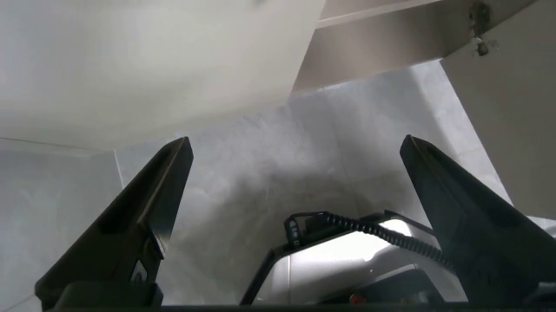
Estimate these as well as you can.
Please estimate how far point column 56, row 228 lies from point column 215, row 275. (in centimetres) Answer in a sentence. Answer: The straight-line distance between point column 56, row 228 and point column 215, row 275 is 38.0 cm.
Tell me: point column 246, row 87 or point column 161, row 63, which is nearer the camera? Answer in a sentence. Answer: Weighing point column 246, row 87 against point column 161, row 63 for camera distance, the nearer is point column 161, row 63.
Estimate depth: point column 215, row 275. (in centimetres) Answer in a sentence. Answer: In camera coordinates, point column 215, row 275 has a depth of 72.2 cm.
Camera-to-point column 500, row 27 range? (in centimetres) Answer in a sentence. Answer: Point column 500, row 27 is at a depth of 51.8 cm.
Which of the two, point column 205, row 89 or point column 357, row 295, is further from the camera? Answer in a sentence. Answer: Ranking point column 205, row 89 and point column 357, row 295 by depth, the farther comes out as point column 357, row 295.
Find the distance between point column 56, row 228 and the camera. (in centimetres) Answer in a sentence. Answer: The estimated depth of point column 56, row 228 from the camera is 46.0 cm.
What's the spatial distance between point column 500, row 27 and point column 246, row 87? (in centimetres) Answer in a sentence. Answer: As the crow flies, point column 500, row 27 to point column 246, row 87 is 48.4 cm.
